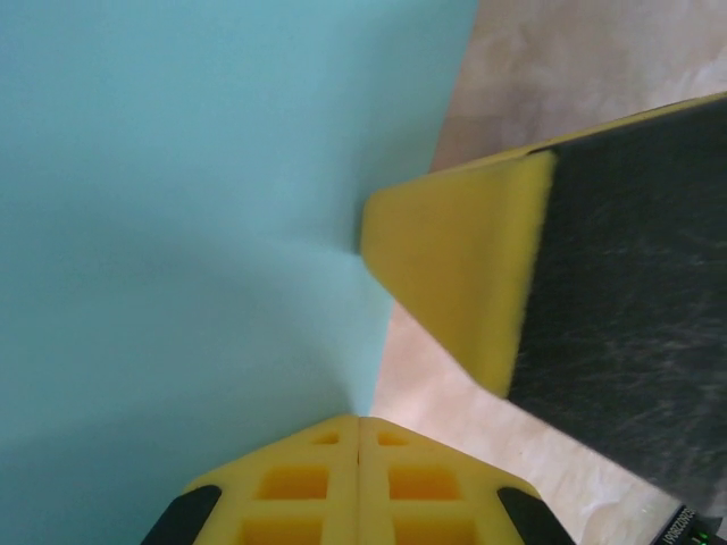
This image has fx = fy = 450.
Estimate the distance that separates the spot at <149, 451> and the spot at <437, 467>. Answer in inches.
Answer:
1.9
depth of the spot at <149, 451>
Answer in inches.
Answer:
2.9
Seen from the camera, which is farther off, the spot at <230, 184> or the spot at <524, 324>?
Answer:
spot at <230, 184>
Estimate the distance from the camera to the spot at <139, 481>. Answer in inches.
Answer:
2.9
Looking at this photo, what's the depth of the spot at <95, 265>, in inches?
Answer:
2.5
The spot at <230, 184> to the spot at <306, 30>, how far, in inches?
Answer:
1.2
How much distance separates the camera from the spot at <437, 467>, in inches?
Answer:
2.8
